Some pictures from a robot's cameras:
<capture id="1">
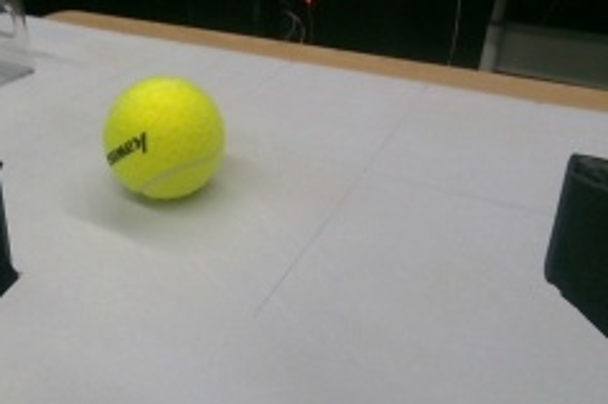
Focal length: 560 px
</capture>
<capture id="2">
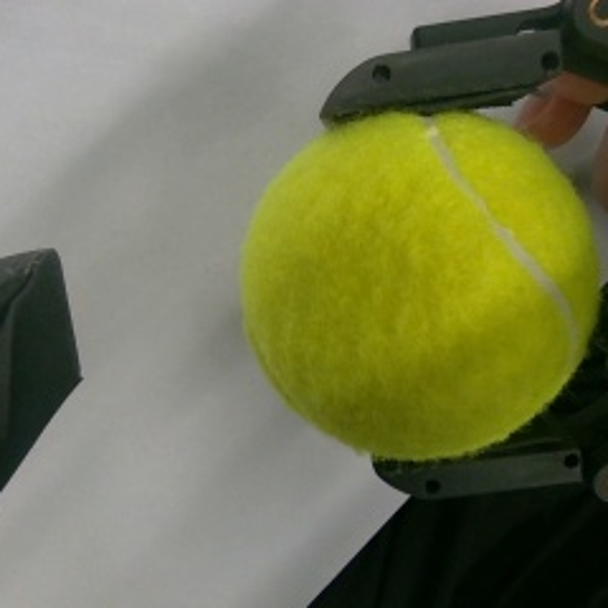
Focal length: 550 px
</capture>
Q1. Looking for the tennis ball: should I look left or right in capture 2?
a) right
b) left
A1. a

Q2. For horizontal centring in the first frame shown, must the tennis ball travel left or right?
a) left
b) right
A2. b

